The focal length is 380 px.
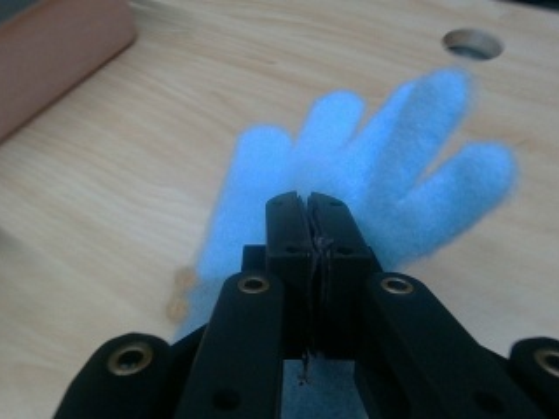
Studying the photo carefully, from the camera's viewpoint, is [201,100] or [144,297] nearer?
[144,297]

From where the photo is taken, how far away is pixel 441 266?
0.714 ft

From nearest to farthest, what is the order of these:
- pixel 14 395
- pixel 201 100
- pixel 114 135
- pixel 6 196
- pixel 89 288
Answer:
pixel 14 395 < pixel 89 288 < pixel 6 196 < pixel 114 135 < pixel 201 100

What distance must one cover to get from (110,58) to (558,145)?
36.6 centimetres

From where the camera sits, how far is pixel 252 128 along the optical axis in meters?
0.285

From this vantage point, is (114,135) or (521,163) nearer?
(521,163)

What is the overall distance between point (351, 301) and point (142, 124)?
0.258 metres

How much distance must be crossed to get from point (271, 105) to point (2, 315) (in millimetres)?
225

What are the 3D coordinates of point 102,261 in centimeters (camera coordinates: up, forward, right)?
(-3.1, 22.3, -10.6)

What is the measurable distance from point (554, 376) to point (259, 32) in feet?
1.201

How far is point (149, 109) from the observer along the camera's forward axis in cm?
30.1

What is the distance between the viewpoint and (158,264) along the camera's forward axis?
0.221 metres

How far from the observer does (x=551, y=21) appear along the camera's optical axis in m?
0.357

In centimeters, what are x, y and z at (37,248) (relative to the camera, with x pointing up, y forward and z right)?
(-2.4, 22.8, -15.0)

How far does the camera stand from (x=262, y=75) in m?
0.322

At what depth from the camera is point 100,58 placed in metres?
0.327

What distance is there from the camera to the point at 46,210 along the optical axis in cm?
24.5
